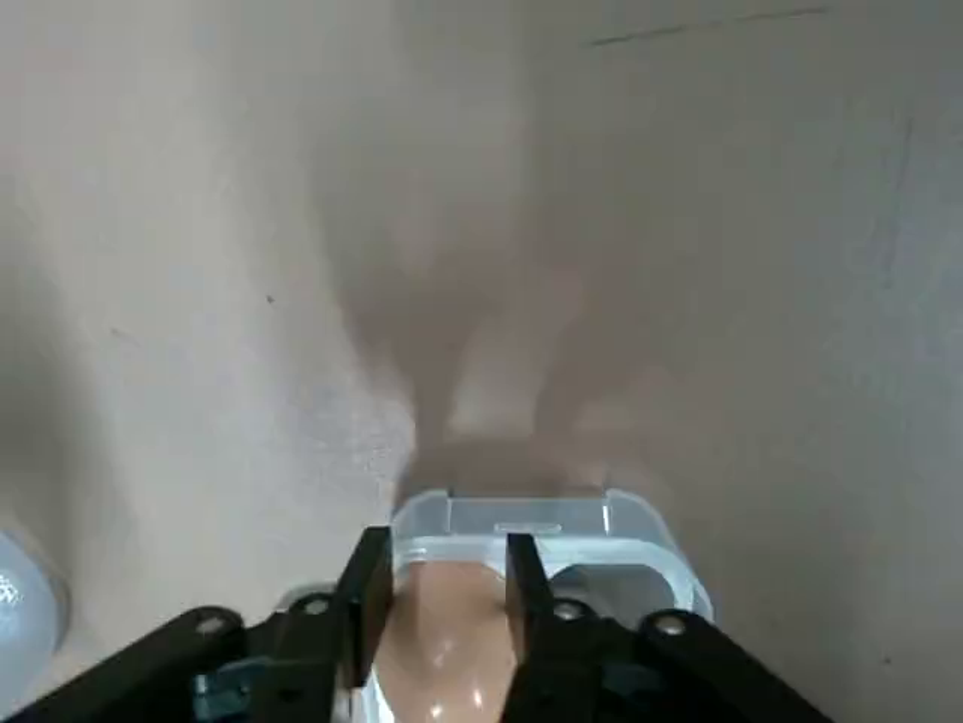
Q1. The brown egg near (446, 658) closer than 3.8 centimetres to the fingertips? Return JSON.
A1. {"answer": true}

